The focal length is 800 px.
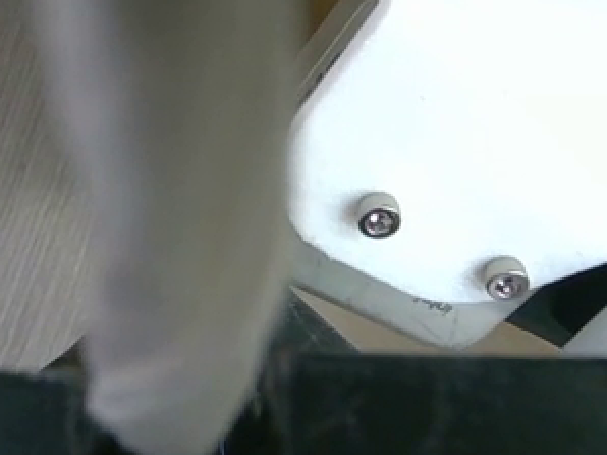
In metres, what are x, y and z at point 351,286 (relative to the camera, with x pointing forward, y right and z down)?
(0.114, 0.006, 0.008)

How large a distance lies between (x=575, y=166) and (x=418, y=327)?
0.031 metres

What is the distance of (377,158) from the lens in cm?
10.3

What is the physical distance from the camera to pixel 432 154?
0.338ft

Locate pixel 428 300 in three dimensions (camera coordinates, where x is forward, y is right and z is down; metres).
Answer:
(0.119, 0.018, 0.010)

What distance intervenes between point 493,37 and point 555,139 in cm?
1.5

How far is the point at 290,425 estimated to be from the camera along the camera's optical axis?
1.53 inches

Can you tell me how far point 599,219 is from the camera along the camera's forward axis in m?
0.110

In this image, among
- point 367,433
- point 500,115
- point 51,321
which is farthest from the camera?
point 51,321

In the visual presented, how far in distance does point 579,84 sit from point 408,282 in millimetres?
35

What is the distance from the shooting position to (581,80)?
0.108 metres

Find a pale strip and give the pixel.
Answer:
(161, 7)

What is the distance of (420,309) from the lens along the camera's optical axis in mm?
118

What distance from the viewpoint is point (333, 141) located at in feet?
0.335

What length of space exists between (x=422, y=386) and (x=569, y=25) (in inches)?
3.38

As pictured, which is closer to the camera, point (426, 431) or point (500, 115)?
point (426, 431)

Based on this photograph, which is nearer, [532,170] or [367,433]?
[367,433]

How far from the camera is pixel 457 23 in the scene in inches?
3.86
